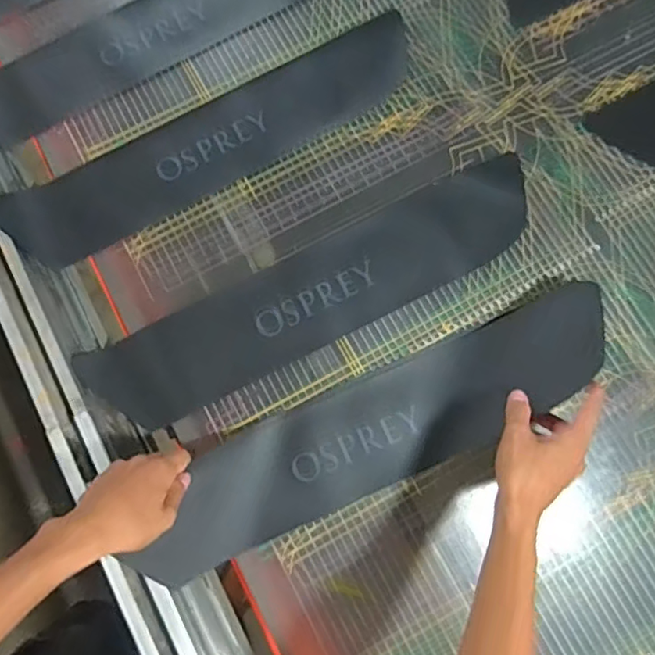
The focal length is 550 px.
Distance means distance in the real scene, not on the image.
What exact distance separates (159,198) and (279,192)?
0.15 meters

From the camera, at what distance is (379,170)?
0.69m

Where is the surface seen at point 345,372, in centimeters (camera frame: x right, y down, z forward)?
(1.9, 5.1, 63.9)

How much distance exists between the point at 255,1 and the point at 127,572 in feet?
2.37

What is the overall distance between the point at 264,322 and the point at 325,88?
1.040ft

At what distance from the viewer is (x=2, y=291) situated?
63.1 cm

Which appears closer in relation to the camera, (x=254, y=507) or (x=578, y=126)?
(x=254, y=507)

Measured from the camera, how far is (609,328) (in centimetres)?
65.5

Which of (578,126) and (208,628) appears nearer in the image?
(208,628)

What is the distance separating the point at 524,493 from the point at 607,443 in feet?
0.65

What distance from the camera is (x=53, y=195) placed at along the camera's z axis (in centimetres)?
66.1

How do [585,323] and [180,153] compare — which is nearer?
[585,323]

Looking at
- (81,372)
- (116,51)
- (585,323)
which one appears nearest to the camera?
(585,323)

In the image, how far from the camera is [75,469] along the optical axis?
0.60m

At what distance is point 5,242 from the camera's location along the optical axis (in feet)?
2.09

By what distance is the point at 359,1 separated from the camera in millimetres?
725

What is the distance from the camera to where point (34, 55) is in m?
0.69

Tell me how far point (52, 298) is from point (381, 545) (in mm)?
469

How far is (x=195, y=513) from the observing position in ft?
1.97

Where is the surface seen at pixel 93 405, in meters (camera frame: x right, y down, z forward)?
(-0.267, 0.088, 0.625)

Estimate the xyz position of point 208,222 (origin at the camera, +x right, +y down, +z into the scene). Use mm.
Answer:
(-147, -129, 667)

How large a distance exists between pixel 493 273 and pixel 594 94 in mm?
277

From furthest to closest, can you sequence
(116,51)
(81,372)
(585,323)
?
1. (116,51)
2. (81,372)
3. (585,323)
